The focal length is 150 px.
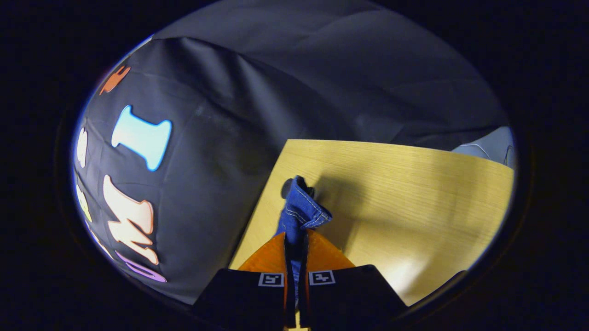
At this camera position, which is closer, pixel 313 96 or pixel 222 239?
pixel 222 239

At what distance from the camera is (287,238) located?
0.404ft

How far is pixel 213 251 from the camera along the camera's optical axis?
289 millimetres

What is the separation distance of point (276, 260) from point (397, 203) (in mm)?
174

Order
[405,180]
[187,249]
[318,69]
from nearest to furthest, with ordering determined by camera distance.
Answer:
[405,180]
[187,249]
[318,69]

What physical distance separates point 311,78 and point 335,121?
18.7 cm

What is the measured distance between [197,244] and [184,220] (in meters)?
0.09

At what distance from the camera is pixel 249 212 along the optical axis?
35.1 cm

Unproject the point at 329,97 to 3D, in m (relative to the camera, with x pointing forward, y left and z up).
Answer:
(0.442, -0.117, 0.275)

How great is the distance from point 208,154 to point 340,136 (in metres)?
0.42

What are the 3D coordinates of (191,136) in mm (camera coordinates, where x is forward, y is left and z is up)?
(236, 207, 73)

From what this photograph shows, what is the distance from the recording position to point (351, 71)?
1.132 feet

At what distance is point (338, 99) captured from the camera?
1.470 ft

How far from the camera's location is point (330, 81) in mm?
403

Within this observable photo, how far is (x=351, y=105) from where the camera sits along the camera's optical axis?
457mm

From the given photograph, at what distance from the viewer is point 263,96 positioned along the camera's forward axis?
0.35 meters

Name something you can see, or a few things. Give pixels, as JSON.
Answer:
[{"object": "denim waist", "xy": [301, 209]}, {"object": "table", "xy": [414, 193]}]

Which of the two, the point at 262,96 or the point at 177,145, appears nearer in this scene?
the point at 177,145
